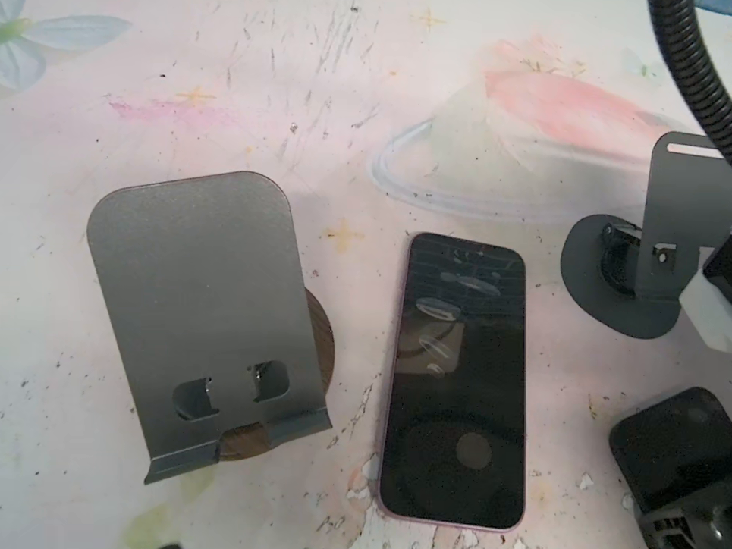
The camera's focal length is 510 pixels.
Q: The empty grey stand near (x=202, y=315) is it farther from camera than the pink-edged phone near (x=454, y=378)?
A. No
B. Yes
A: A.
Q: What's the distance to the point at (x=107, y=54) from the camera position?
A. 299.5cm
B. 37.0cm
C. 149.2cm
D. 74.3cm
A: B.
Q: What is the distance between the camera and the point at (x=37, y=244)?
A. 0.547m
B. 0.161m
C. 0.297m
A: C.
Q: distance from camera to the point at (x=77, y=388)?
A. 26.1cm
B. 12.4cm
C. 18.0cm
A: A.
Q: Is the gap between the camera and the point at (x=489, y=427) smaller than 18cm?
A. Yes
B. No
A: B.
